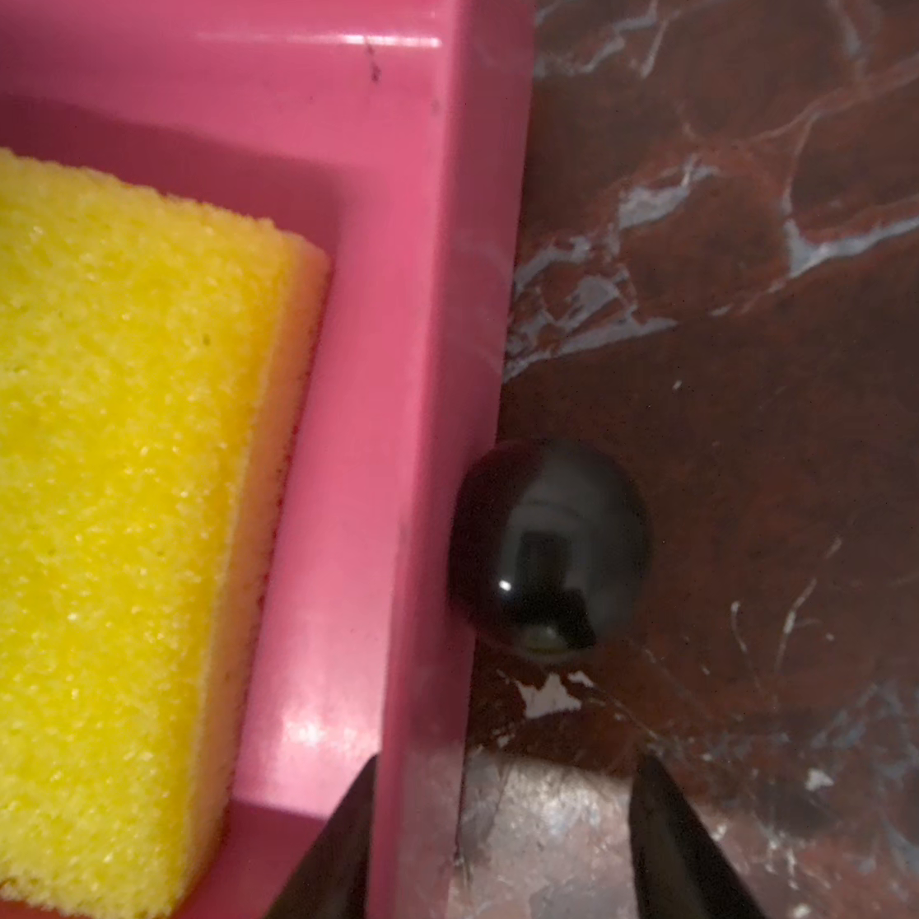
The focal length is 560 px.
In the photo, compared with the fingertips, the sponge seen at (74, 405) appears higher.
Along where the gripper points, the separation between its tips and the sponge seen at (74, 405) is 3.5 cm.
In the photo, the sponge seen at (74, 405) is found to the left of the gripper.
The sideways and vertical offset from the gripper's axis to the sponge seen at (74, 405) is 8.3 cm left and 5.0 cm up.
